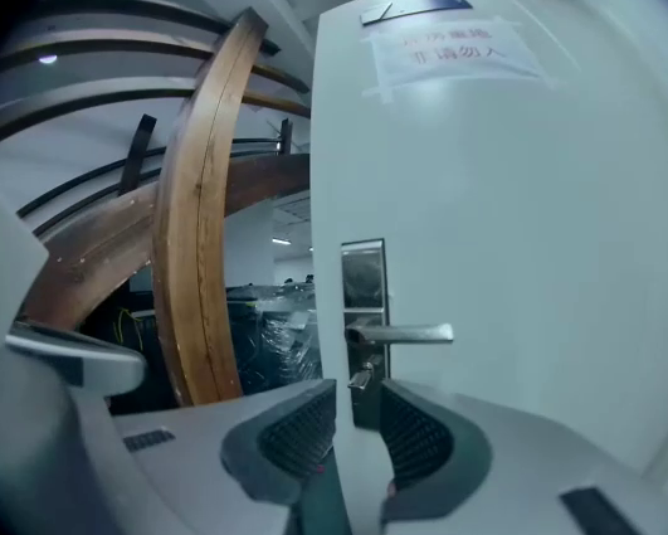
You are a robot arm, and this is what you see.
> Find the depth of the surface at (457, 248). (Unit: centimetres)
21.4 centimetres
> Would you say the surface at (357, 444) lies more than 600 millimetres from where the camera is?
No
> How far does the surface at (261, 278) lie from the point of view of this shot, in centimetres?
278.6 centimetres
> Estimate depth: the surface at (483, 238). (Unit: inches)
7.8 inches
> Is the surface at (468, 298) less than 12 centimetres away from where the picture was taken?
No
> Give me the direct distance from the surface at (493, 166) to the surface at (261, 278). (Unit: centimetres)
291.8 centimetres
